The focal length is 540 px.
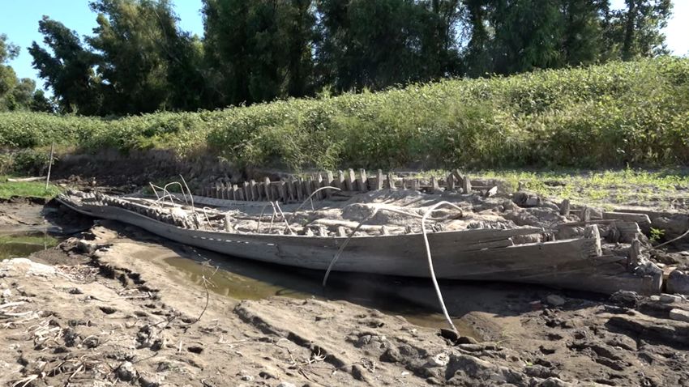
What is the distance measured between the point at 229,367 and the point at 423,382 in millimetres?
1547

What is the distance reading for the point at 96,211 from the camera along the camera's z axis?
43.4 feet

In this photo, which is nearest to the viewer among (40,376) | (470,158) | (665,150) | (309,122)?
(40,376)

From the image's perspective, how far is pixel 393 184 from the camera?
9000 millimetres

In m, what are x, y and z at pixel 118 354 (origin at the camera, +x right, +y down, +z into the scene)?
(-1.90, 1.35, 4.57)

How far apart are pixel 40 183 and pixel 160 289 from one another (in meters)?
16.1

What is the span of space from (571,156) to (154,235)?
846 centimetres

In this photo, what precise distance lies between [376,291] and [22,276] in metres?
4.63

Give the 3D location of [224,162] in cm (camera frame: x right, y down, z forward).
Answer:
(-361, -94, 1630)

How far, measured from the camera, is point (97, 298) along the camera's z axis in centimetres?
639

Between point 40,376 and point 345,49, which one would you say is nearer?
point 40,376

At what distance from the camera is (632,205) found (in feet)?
23.2

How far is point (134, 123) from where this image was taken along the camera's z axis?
2308cm

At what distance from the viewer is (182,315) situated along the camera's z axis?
18.9 feet

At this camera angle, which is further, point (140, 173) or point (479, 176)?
point (140, 173)

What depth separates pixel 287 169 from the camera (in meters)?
13.9

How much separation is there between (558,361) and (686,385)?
33.7 inches

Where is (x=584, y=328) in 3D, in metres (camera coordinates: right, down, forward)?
(2.15, 1.21, 4.87)

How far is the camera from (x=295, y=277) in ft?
25.5

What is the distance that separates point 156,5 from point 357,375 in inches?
1354

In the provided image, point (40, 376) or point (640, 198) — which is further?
point (640, 198)

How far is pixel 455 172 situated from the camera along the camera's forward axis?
8.29 m

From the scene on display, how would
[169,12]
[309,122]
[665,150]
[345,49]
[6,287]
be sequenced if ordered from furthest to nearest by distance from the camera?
[169,12] → [345,49] → [309,122] → [665,150] → [6,287]
